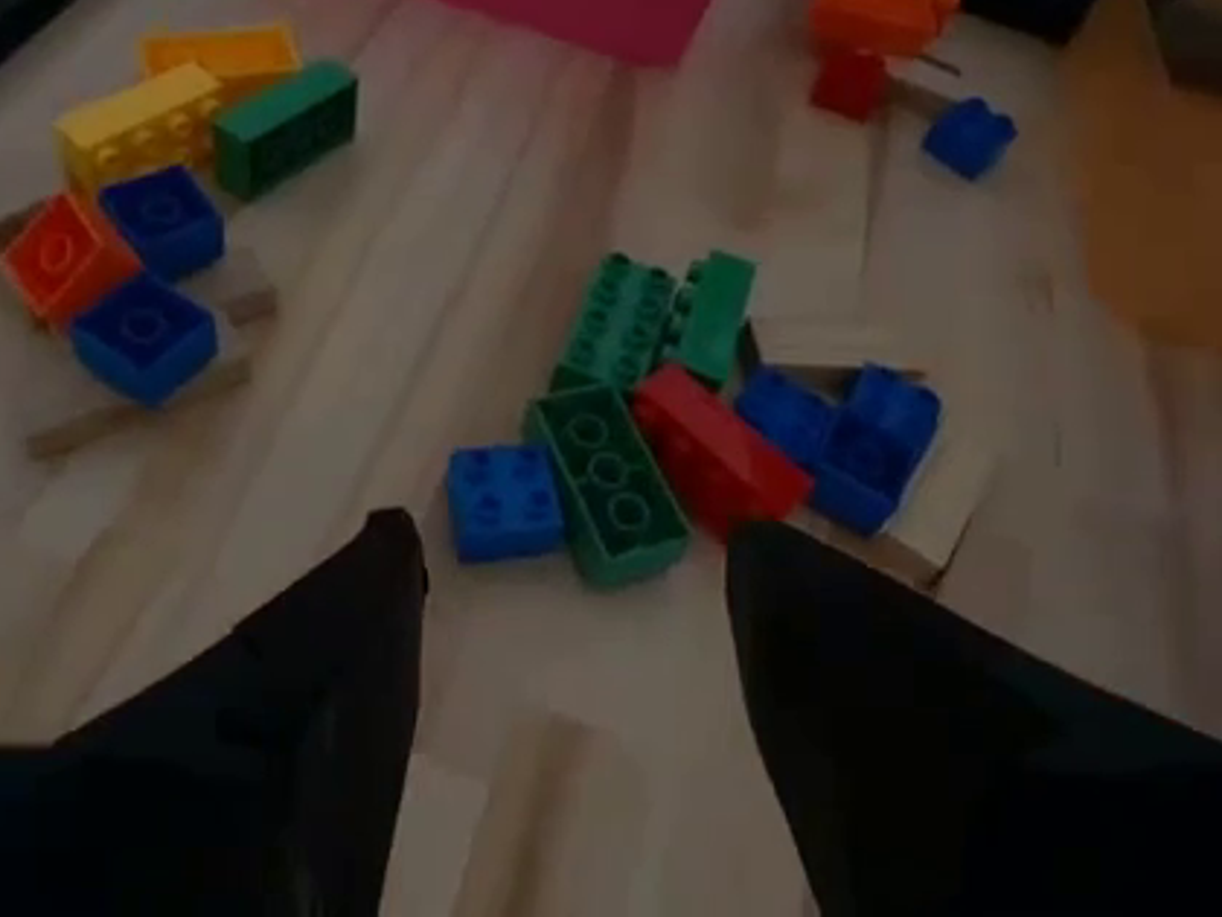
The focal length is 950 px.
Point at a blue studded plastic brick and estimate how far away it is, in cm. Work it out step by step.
Location: (141, 336)
Edge pixels: (101, 381), (186, 296)
Apparent span = √((186 − 101)² + (381 − 296)²) = 120 px
True span ≈ 3.7 cm
Depth = focal length × true span / apparent span = 950 × 3.7 / 120 = 29.3 cm
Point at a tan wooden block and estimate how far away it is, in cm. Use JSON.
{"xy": [816, 350], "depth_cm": 36.8}
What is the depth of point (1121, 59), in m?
0.486
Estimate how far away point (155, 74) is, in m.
0.386
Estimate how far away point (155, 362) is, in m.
0.287
